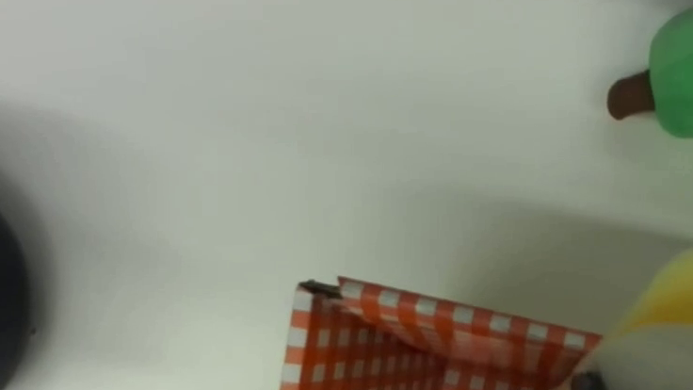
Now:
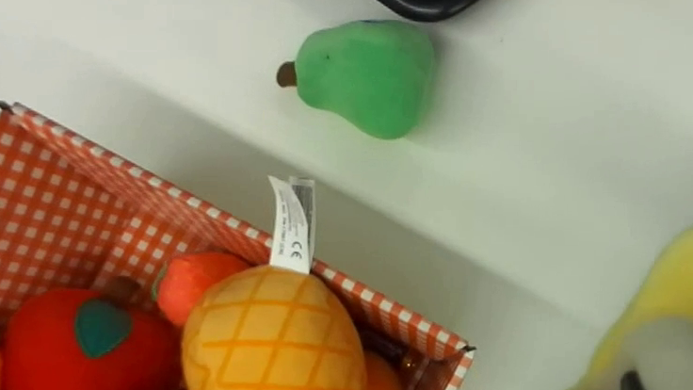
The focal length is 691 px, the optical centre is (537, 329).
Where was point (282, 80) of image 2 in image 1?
[618, 107]
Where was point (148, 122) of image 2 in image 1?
[430, 228]
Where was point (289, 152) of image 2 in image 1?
[648, 215]
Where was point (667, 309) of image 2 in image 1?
moved
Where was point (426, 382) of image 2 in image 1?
out of view
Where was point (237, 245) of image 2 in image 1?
out of view
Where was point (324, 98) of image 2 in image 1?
out of view
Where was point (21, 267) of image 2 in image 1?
out of view
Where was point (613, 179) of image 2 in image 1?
out of view
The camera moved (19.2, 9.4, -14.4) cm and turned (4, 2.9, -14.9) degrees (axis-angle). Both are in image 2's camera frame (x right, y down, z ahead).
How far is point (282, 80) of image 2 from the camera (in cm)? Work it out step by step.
Match in image 1: (618, 107)
Lens distortion: small
Corrected for the turn = (618, 107) rotated by (-4, -2.9, 14.9) degrees = (629, 183)
Disparity in x = 629 − 282 = 347 px
Pixels from centre = 629 − 537 = 92 px
Depth = (focal length × move right − pixels from centre × move ahead) / disparity = (691 × 19.2 − 92 × (-14.4)) / 347 = (13267.2 − (-1324.8)) / 347 = 14592 / 347 = 42.1 cm
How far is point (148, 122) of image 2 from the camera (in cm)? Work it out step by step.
Match in image 1: (430, 228)
Lens distortion: small
Corrected for the turn = (430, 228) rotated by (-4, -2.9, 14.9) degrees = (419, 247)
Disparity in x = 419 − 148 = 271 px
Pixels from centre = 419 − 537 = -118 px
Depth = (focal length × move right − pixels from centre × move ahead) / disparity = (691 × 19.2 − (-118) × (-14.4)) / 271 = (13267.2 − 1699.2) / 271 = 11568 / 271 = 42.7 cm
